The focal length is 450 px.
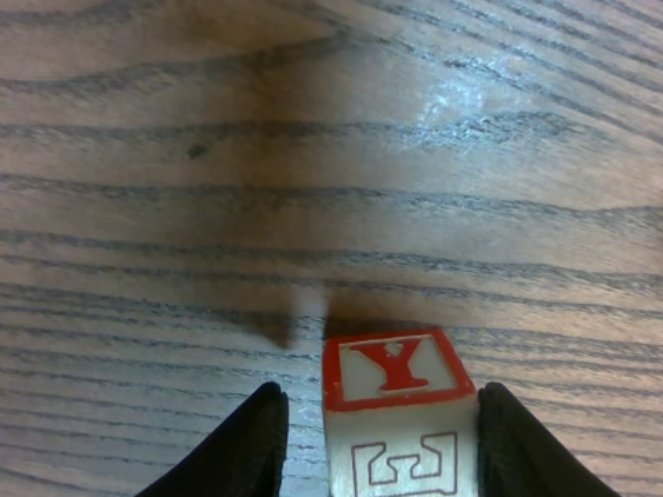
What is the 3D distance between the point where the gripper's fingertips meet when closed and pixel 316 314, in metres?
0.026

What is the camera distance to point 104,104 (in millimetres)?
95

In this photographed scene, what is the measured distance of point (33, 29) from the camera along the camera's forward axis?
92 millimetres

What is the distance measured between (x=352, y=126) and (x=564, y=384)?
0.087 metres

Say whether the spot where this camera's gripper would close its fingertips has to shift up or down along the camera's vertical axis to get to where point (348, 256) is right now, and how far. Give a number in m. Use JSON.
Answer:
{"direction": "up", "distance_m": 0.032}

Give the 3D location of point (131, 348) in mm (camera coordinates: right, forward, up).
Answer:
(-47, 110, -24)

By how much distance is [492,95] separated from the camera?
0.309 feet

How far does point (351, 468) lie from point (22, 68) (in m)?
0.100

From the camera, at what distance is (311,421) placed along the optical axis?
116 mm

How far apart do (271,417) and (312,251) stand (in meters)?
0.037

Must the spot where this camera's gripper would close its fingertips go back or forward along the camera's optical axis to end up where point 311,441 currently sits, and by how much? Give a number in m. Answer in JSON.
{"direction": "forward", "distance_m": 0.023}

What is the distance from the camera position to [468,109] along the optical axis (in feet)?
0.312

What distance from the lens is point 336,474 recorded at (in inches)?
3.33

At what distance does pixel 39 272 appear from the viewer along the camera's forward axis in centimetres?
10.5

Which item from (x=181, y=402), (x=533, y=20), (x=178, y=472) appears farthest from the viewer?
(x=181, y=402)

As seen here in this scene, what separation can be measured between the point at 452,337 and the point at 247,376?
0.169 ft

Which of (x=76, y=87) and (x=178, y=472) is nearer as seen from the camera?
(x=178, y=472)

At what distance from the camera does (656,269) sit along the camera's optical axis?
105 mm

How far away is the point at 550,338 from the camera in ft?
0.363

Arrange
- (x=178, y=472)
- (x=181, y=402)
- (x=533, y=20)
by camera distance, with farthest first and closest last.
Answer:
1. (x=181, y=402)
2. (x=533, y=20)
3. (x=178, y=472)

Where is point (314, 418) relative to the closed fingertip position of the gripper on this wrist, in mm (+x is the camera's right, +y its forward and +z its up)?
(-13, 21, -10)

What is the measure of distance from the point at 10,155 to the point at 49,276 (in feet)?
0.087

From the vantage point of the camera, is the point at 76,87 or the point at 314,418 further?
the point at 314,418

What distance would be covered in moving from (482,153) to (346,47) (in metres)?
0.037

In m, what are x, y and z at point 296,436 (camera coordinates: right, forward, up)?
(-0.009, 0.117, -0.049)

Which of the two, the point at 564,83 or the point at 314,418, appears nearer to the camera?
the point at 564,83

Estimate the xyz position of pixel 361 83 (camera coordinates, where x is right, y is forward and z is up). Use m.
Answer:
(0.006, 0.094, 0.035)
